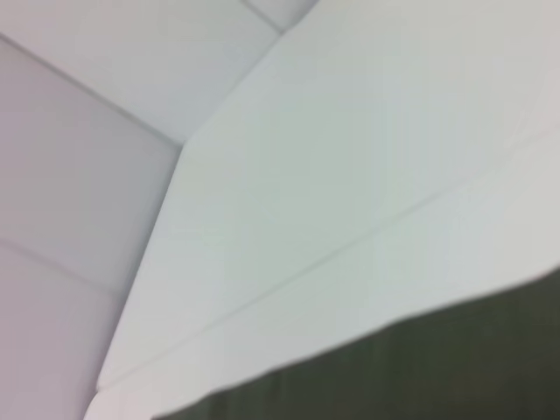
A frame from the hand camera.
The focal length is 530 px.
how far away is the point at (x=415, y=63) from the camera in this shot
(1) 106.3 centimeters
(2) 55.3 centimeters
2
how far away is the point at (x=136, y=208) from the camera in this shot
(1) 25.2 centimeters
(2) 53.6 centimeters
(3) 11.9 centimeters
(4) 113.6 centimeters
4
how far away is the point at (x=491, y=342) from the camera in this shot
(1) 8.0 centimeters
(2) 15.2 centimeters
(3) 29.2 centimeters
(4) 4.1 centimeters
3
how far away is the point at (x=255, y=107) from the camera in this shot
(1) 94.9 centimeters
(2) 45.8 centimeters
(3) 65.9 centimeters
1
